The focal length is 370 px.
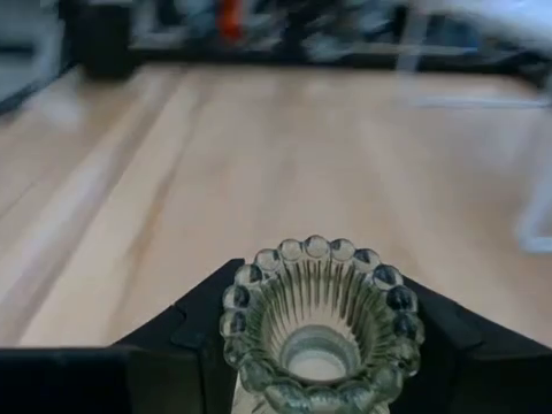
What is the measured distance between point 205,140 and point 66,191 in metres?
0.151

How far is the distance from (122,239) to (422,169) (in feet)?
0.935

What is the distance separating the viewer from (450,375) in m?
0.061

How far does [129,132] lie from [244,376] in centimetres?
40.1

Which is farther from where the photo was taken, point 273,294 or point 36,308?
point 36,308

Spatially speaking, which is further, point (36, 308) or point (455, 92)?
point (455, 92)

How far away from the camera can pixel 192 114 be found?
46.7cm

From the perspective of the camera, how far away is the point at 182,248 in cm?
26.4

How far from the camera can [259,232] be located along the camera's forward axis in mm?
283

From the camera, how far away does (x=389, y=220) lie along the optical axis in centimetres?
30.3

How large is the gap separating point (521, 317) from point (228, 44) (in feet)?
1.883

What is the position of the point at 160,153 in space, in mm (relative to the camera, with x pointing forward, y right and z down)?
(380, -119, -55)

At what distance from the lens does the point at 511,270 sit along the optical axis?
262 mm

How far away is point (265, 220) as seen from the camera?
0.295 m

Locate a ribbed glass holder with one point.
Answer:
(321,326)

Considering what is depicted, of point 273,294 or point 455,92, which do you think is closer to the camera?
point 273,294

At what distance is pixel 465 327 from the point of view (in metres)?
0.066

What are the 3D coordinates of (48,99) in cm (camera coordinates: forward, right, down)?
(49.5, -30.9, -14.6)
